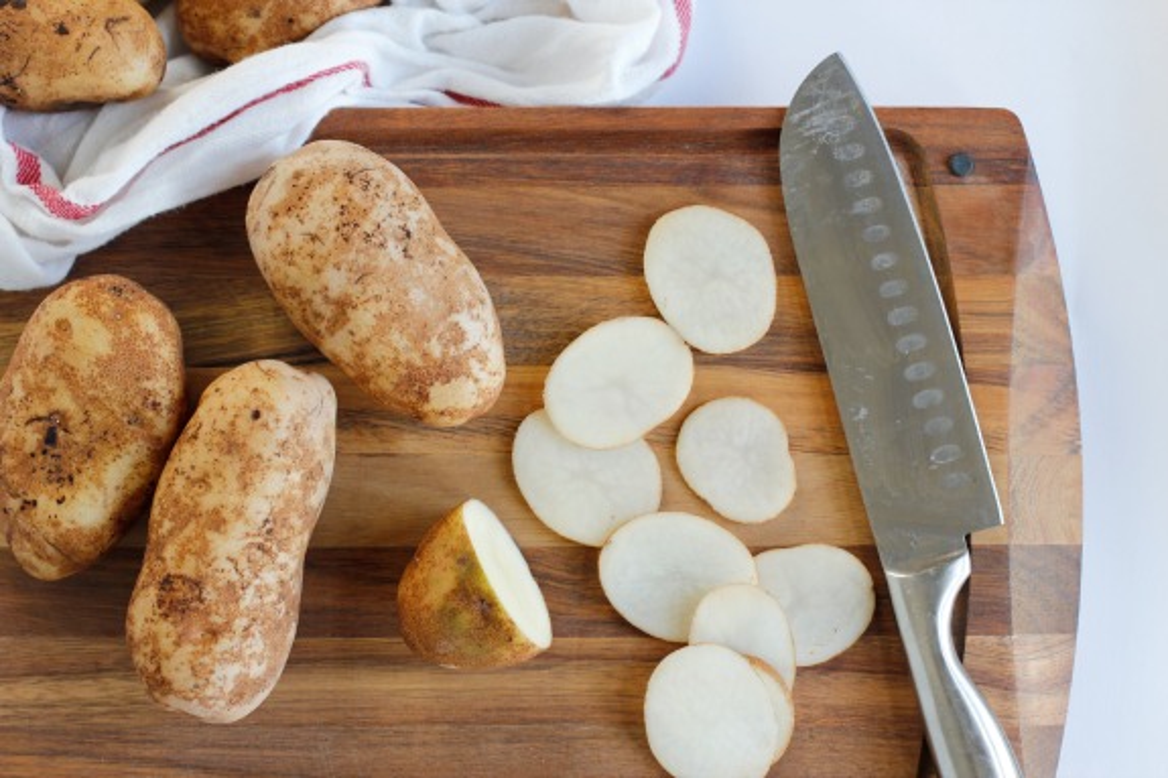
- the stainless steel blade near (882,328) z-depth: 682 mm.
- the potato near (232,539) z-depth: 619 mm.
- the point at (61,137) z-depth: 692 mm.
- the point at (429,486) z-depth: 682 mm.
